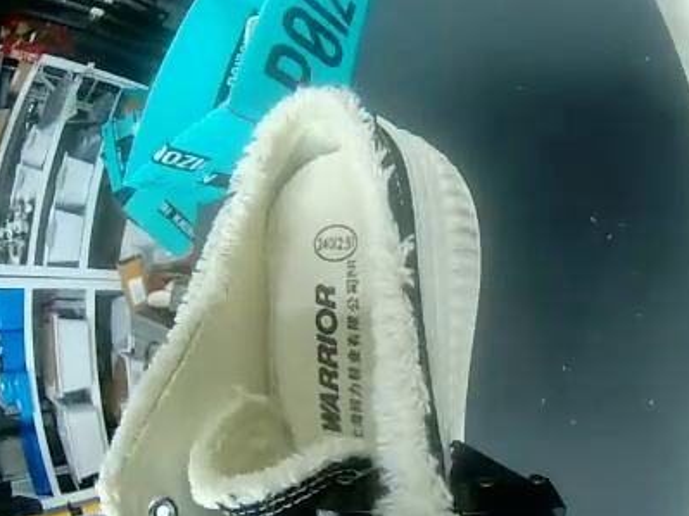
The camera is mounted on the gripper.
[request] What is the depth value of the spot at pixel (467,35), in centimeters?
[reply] About 33.2 cm
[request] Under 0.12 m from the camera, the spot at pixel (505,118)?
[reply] No
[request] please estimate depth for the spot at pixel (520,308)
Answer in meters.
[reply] About 0.261 m
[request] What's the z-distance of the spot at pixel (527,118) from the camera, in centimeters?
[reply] About 27.9 cm
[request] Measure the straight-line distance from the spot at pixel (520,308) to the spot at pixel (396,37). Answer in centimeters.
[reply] About 35.0 cm
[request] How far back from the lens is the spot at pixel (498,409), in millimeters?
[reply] About 259 mm
